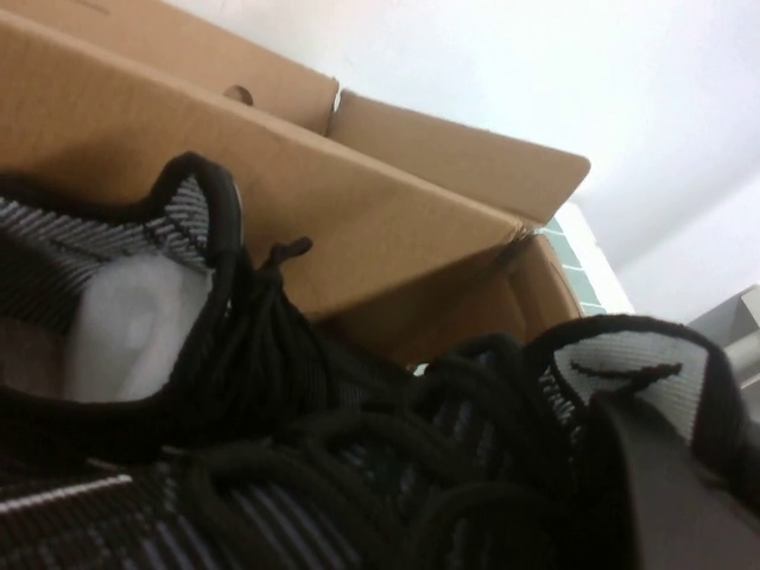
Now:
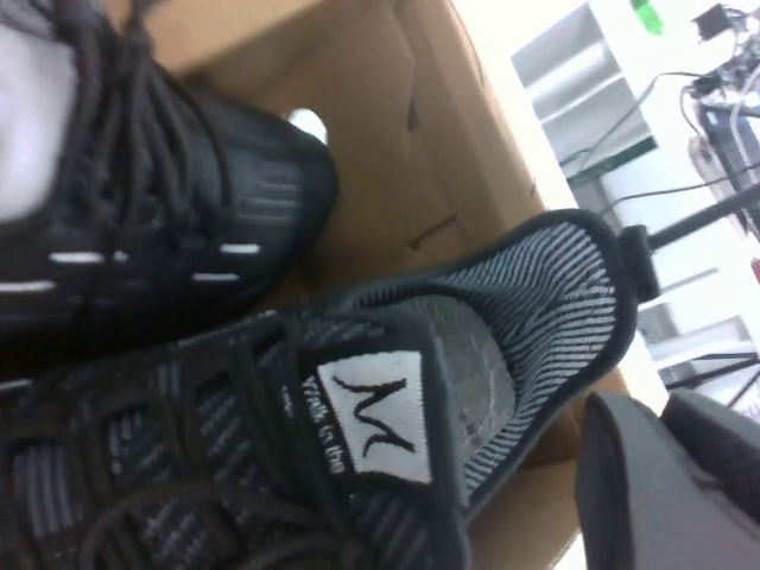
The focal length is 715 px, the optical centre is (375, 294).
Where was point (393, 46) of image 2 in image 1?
[503, 307]
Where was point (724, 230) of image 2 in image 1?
out of view
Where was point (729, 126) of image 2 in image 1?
out of view
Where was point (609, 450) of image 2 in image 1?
on the gripper
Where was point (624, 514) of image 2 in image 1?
on the gripper
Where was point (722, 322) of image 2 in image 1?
out of view
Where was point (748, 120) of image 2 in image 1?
out of view
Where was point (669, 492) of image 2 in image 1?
on the gripper
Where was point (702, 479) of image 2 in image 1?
on the gripper
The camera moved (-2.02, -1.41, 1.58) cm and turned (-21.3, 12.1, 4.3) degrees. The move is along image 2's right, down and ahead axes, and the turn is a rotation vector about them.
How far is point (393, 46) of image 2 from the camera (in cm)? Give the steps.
Same point in image 1: (503, 307)
Lens distortion: small
Corrected for the turn = (503, 307) rotated by (21.3, -12.1, -4.3) degrees = (343, 27)
Parallax in x = 343 − 393 = -50 px
Pixels from centre = 343 − 375 = -32 px
Depth = (focal length × move right − pixels from centre × move ahead) / parallax = (715 × (-2.02) − (-32) × 1.58) / (-50) = (-1444.3 − (-50.56)) / (-50) = -1393.74 / (-50) = 27.9 cm
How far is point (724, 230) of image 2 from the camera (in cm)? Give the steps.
Same point in image 1: out of view, so can't triangulate
Depth ≈ 90.9 cm
